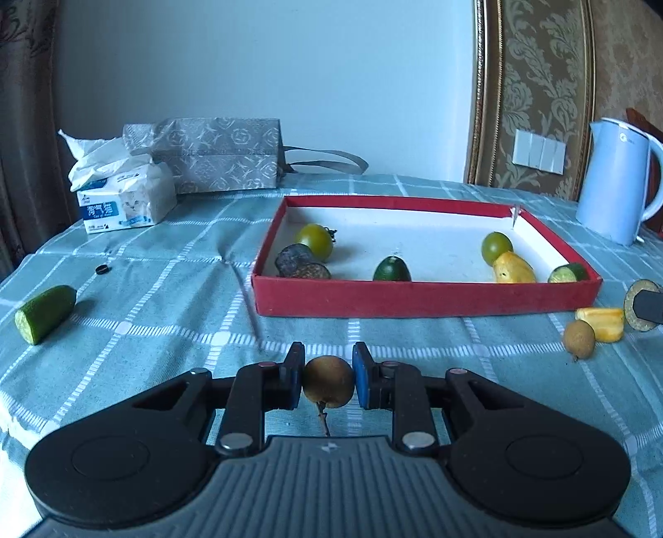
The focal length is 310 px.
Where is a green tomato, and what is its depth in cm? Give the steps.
Pixel: (318, 238)
Edge pixels: (303, 227), (332, 249)
Size in the image = sqrt((332 - 303)^2 + (249 - 227)^2) = 36 px
Physical size: about 3.3 cm
Distance from the camera = focal length * physical size / size in the image = 310 * 3.3 / 36 = 28.4 cm
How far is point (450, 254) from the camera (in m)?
0.310
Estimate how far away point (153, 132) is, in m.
0.424
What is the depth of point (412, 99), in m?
0.648
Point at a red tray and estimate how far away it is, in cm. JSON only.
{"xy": [438, 236], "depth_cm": 34.4}
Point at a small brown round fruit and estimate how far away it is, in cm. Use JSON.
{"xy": [327, 378], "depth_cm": 11.7}
